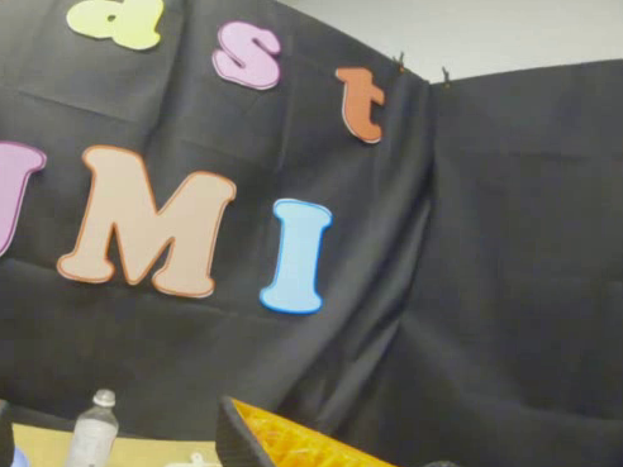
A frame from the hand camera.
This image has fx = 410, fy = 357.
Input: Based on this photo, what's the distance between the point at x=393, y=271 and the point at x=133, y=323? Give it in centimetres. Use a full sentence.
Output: Measured in 3D, the distance from the point at x=393, y=271 to the point at x=133, y=323 is 78.6 centimetres.
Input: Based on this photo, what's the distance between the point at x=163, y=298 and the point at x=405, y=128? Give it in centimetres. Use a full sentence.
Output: Measured in 3D, the distance from the point at x=163, y=298 to the point at x=405, y=128 is 108.5 centimetres.
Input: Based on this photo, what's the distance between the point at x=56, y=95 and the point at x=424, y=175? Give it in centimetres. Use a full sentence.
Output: Measured in 3D, the distance from the point at x=56, y=95 to the point at x=424, y=175 is 116.4 centimetres.
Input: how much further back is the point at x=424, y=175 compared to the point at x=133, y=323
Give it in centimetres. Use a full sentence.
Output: Behind the point at x=133, y=323, at a greater camera distance, sits the point at x=424, y=175, by 61.4 centimetres.
